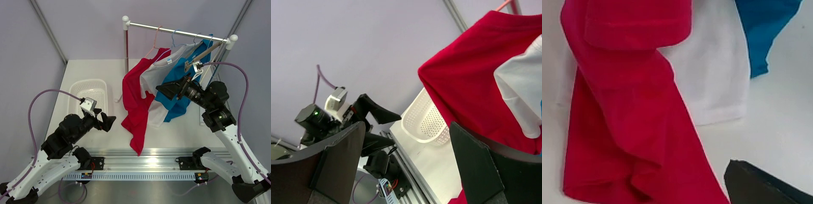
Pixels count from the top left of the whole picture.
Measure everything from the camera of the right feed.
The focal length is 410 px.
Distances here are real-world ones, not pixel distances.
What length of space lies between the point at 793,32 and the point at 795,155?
190mm

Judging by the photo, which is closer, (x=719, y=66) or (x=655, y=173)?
(x=655, y=173)

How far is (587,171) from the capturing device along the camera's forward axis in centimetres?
38.7

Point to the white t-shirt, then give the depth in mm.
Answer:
(720,70), 498 mm

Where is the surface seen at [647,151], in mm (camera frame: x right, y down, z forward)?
(-30, 48, 393)

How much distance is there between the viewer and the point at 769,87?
1.754ft

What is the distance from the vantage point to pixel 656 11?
243 mm

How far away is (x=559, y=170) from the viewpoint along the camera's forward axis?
0.391m

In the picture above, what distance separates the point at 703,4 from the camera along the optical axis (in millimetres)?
514

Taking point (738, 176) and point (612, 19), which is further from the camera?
point (612, 19)

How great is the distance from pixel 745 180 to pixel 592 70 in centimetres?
18.4

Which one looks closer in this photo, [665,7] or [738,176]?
[738,176]

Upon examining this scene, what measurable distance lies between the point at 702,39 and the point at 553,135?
0.698 ft

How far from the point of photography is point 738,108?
49.9cm

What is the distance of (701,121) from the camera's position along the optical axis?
474 millimetres

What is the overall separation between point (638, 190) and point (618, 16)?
0.206 metres

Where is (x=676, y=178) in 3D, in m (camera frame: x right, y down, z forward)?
(-0.002, 0.076, 0.403)

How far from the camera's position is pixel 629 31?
0.250 metres
